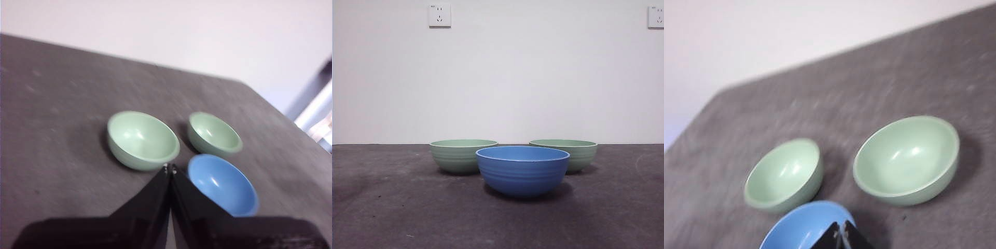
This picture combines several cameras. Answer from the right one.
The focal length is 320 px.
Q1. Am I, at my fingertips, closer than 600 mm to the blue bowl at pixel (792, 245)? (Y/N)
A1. Y

